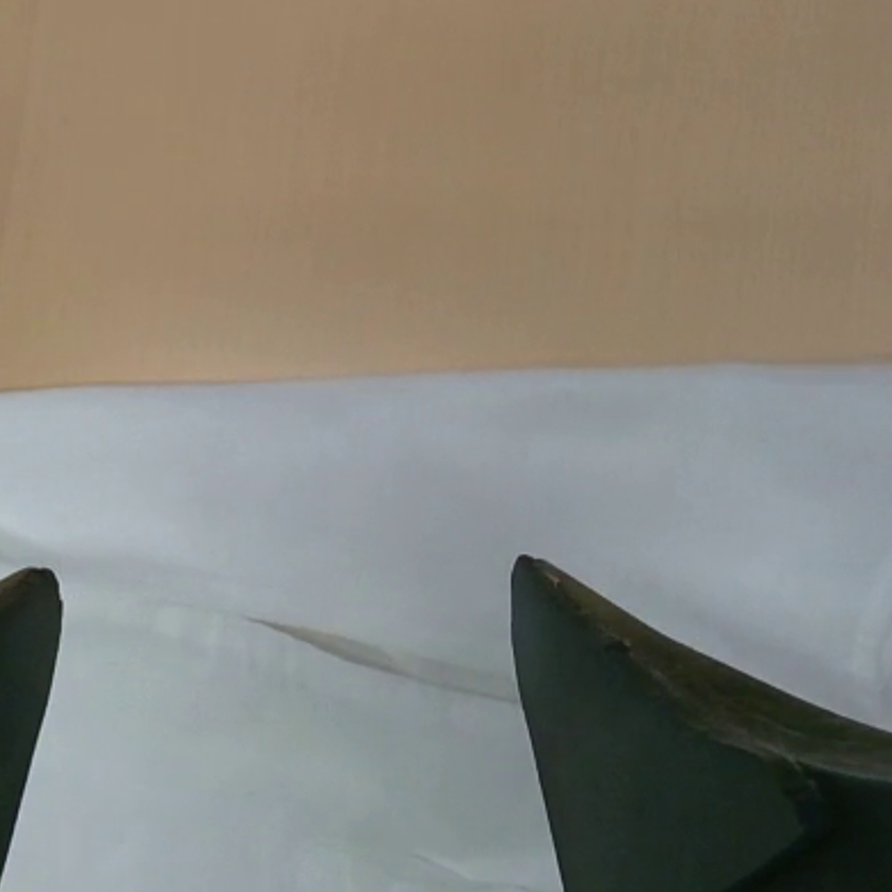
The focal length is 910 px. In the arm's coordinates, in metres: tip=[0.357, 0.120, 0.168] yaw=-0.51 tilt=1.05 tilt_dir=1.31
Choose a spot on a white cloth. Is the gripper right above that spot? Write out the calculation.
White cloth: pixel (272, 815)
Where the gripper would land: (480, 580)
Error right in the picture ~ -0.071 m
Error up in the picture ~ -0.075 m
Picture right, in the arm's axes = (cos(yaw), sin(yaw)) = (cos(-0.51), sin(-0.51)) = (0.873, -0.488)
Picture up, in the arm's axes = (-sin(yaw), cos(yaw)) = (0.488, 0.873)
Move = error right * picture right + error up * picture up = -0.071 * (0.873, -0.488) + (-0.075) * (0.488, 0.873) = (-0.099, -0.031) m
New position = tip + move = (0.357, 0.120) + (-0.099, -0.031) = (0.258, 0.089) m
Distance to move = sqrt((-0.099)**2 + (-0.031)**2) = 0.104 m
Lined up (within 0.02 m)? 0.104 >= 0.02, so no
